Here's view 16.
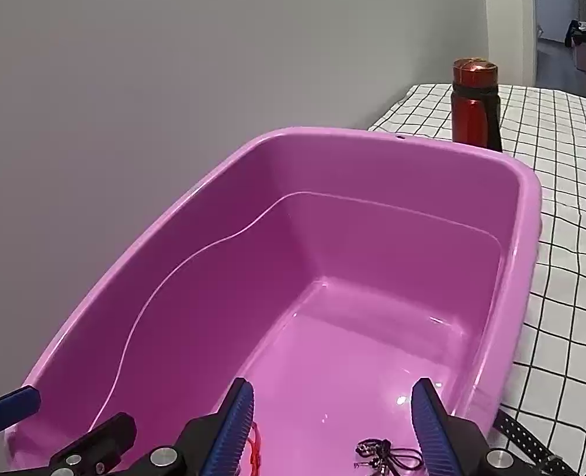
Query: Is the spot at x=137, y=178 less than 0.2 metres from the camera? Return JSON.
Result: {"value": false}
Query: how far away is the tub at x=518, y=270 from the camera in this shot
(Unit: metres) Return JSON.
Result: {"value_m": 0.147}
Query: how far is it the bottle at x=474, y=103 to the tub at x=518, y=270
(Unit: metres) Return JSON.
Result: {"value_m": 0.367}
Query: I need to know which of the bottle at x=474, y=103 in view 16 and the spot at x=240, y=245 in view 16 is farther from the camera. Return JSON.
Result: {"value": "bottle at x=474, y=103 in view 16"}
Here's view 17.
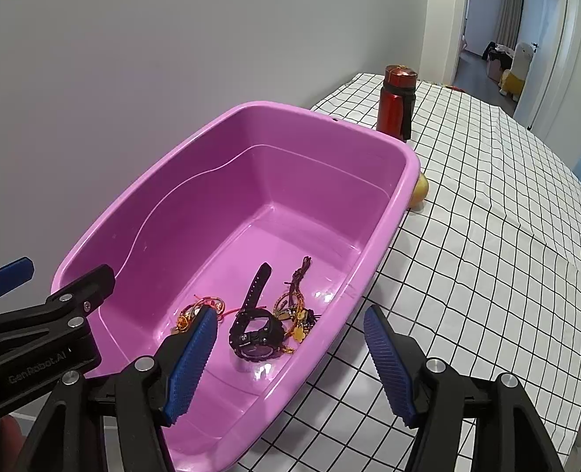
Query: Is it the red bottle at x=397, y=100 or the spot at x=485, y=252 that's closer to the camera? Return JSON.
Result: {"value": "spot at x=485, y=252"}
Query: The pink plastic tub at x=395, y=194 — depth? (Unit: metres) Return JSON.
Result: {"value_m": 0.218}
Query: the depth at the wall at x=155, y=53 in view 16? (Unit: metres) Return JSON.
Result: {"value_m": 0.337}
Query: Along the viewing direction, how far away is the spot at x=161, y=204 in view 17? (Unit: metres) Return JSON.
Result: {"value_m": 0.296}
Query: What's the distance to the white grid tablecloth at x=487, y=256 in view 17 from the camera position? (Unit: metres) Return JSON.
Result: {"value_m": 0.375}
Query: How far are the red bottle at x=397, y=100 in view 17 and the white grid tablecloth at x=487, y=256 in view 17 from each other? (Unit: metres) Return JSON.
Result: {"value_m": 0.330}
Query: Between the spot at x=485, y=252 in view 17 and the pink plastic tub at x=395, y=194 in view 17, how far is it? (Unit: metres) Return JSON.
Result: {"value_m": 0.305}
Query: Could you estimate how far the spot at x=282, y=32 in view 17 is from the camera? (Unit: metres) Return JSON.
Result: {"value_m": 0.456}
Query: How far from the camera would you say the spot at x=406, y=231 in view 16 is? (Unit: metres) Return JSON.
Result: {"value_m": 0.310}
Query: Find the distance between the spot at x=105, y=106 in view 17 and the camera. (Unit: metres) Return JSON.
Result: {"value_m": 0.267}
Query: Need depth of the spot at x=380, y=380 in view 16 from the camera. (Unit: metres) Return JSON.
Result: {"value_m": 0.310}
